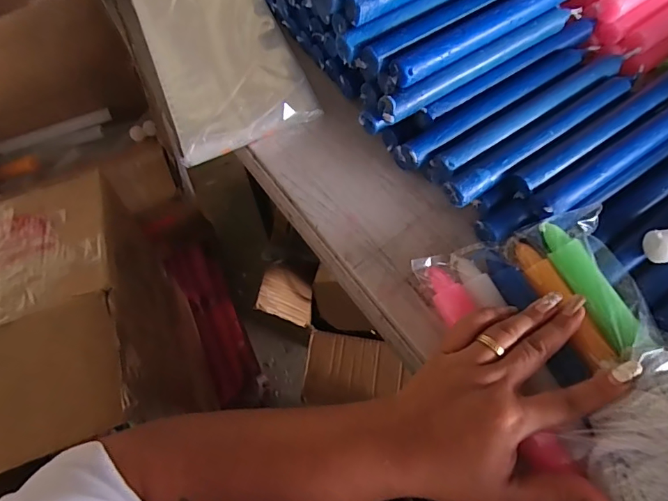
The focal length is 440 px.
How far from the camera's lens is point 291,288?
84.3 centimetres

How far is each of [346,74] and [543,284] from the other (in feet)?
0.801

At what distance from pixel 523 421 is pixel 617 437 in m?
0.054

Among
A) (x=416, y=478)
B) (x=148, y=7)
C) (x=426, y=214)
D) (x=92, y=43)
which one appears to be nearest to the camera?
(x=416, y=478)

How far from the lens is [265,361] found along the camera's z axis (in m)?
1.055

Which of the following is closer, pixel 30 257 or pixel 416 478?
pixel 416 478

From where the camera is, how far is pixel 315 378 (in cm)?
82.9

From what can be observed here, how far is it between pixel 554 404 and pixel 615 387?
37 mm

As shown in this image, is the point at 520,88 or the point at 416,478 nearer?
the point at 416,478

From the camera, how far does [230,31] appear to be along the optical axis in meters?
0.433

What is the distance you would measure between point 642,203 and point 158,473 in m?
0.394

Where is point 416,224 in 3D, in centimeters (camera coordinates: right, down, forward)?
(6.7, -2.2, 36.2)

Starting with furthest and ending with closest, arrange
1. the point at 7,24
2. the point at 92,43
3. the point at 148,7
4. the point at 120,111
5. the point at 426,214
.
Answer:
the point at 120,111 → the point at 92,43 → the point at 7,24 → the point at 148,7 → the point at 426,214

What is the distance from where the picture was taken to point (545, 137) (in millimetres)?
345

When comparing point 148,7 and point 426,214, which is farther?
point 148,7

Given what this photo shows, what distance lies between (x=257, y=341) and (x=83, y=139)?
579mm

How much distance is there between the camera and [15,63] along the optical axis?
2.027ft

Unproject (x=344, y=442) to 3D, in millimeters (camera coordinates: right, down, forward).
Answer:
(6, 114, 271)

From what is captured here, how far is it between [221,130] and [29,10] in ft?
1.400

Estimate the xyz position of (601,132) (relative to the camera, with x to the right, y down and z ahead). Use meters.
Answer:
(0.212, -0.095, 0.349)

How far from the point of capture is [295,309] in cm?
84.6

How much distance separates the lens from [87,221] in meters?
0.513

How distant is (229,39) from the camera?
0.430 metres
